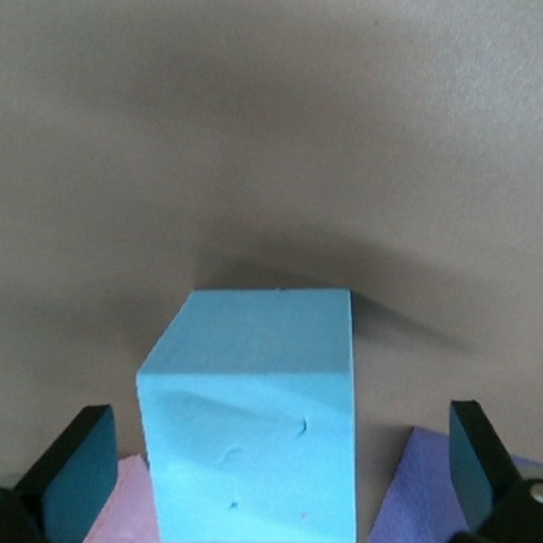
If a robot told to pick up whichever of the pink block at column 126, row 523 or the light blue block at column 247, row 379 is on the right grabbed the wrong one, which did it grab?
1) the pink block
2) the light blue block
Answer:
1
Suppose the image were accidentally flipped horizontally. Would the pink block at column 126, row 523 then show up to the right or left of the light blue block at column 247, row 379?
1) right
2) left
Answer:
1
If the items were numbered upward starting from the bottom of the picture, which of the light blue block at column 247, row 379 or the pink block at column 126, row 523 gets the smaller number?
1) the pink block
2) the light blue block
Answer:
1
